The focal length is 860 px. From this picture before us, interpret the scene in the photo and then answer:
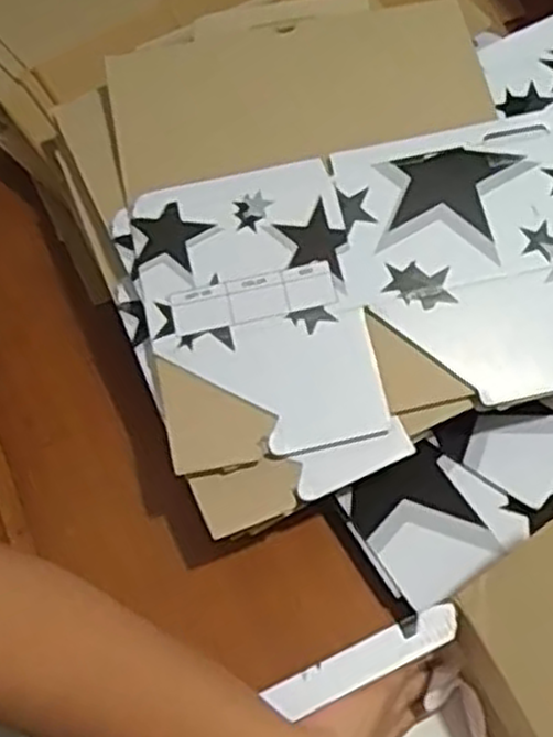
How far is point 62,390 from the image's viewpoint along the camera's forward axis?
0.680 meters

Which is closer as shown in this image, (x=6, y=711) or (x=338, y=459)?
(x=6, y=711)

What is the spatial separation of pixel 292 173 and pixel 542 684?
35.9 centimetres

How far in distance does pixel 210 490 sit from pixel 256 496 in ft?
0.093

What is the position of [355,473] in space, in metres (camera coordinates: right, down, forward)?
(0.051, 0.067, 0.552)

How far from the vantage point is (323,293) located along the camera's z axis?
0.569 meters

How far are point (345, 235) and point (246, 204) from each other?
71 mm

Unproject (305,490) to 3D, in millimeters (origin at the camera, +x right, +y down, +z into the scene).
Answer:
(19, 77, 550)

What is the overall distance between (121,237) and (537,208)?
28.8 cm

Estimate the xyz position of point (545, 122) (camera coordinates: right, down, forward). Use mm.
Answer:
(196, -179, 600)

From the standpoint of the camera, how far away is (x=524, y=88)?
618 millimetres

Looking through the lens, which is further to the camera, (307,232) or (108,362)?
(108,362)

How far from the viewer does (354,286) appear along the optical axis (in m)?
0.569

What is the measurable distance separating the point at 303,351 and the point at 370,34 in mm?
269

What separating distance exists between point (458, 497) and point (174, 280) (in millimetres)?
243

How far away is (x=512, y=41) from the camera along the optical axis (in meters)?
0.631

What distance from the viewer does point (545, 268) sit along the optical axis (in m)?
0.571

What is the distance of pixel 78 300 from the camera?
0.724 metres

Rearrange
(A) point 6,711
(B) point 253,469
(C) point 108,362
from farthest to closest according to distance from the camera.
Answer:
(C) point 108,362
(B) point 253,469
(A) point 6,711

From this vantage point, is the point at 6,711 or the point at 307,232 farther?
the point at 307,232

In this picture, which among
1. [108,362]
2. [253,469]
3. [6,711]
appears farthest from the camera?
[108,362]

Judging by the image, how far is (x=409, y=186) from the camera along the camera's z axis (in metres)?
0.587

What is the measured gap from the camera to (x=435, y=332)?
56.7cm
